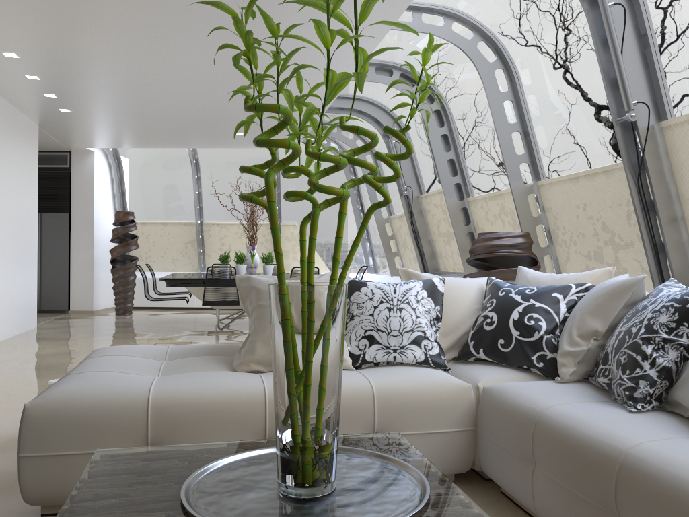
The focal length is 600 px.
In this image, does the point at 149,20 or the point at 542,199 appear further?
the point at 542,199

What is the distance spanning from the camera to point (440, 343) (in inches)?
122

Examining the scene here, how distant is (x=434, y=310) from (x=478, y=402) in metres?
0.58

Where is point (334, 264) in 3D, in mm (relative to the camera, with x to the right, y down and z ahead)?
(-27, 17, 1554)

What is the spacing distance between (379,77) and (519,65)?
191 cm

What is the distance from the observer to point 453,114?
6871 mm

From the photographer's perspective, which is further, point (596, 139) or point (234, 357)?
point (596, 139)

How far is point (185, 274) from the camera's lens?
9146mm

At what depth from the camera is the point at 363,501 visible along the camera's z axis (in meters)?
1.43

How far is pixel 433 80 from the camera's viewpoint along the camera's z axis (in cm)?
679

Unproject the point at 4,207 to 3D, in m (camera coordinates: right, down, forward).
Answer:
(-4.10, -0.61, 7.20)

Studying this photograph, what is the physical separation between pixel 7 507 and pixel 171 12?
12.0 feet

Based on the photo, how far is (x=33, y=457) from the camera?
87.7 inches

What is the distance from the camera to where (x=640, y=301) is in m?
2.36

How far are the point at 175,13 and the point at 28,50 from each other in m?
1.82

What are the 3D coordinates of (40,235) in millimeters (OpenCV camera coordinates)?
(-5451, -416, 10683)

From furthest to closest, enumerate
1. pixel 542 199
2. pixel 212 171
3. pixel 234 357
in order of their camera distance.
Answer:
pixel 212 171, pixel 542 199, pixel 234 357

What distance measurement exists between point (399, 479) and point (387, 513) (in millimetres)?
216

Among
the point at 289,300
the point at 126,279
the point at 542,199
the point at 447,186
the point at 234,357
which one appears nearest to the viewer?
the point at 289,300

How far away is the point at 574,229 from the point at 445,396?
311cm

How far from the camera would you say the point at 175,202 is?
38.7 ft

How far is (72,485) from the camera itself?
7.42 ft

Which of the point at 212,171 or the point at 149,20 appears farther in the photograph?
the point at 212,171
